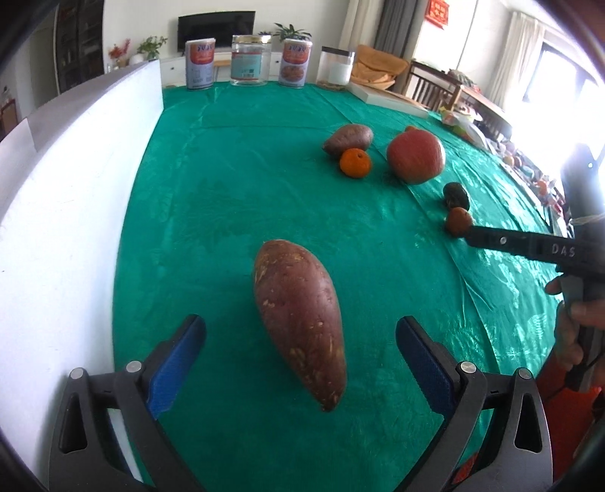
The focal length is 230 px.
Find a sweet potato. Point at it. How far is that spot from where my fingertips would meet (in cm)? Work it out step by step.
Where the fingertips would meet: at (299, 311), depth ≈ 13.1 cm
Sweet potato: at (295, 294), depth ≈ 10.1 cm
Forward = object depth - fingertip depth = 10.1 - 13.1 = -3.0 cm
Right of the fingertips ≈ -0.2 cm
Down from the fingertips ≈ -1.6 cm
Straight-line distance = √(forward² + right² + down²) = √((-3.0)² + (-0.2)² + (-1.6)²) = 3.4 cm
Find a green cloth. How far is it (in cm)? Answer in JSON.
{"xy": [236, 171], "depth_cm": 20.9}
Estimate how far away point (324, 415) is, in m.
0.10
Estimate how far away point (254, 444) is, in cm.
8.6
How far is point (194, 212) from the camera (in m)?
0.17
